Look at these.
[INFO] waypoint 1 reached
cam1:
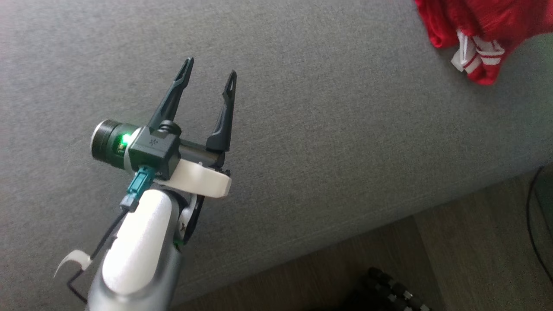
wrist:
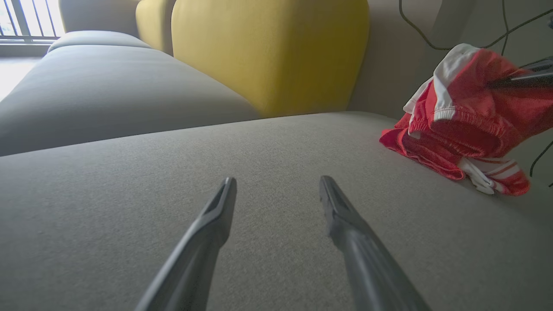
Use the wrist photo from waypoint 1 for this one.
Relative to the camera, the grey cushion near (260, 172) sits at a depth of 10.3 inches.
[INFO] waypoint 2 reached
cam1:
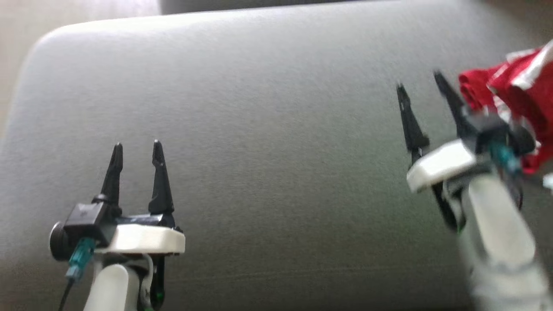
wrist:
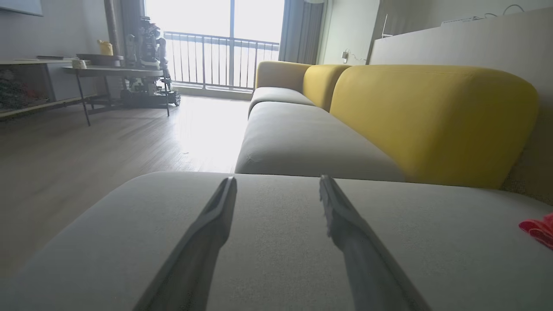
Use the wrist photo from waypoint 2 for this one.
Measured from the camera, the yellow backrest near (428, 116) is 25.3 inches away.
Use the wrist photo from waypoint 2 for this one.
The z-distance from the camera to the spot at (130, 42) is 82.5 inches.
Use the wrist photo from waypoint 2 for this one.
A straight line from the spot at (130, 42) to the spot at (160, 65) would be 13.2 inches long.
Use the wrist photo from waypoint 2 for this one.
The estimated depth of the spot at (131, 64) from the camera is 86.5 inches.
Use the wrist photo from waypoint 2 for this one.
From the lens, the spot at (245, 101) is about 120.6 inches away.
